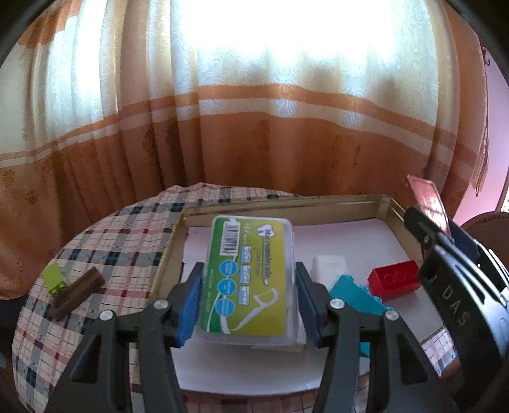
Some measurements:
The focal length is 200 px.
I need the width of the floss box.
About 4.9 centimetres

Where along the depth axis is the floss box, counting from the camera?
About 9.9 centimetres

